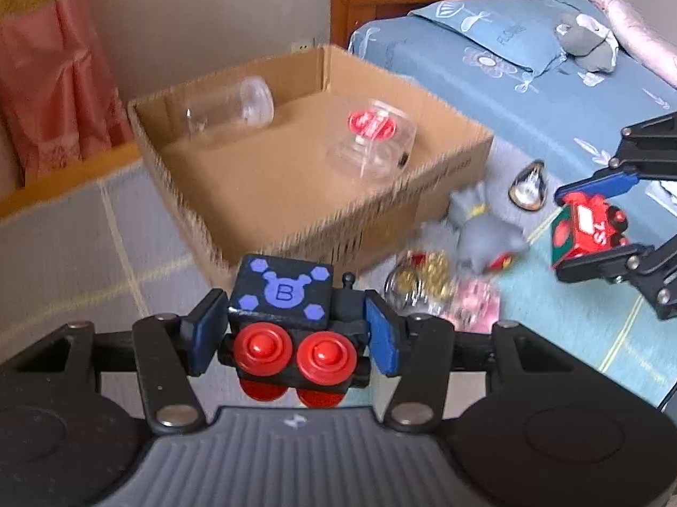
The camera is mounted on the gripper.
Operator: In Hebrew reading order, which of the dark blue cube toy or the red toy car would be read last?
A. the red toy car
B. the dark blue cube toy
Robot: B
Operator: If a hook dragged the red toy car horizontally until it lined up with the picture's centre, would it move left or right?
A. right
B. left
Robot: B
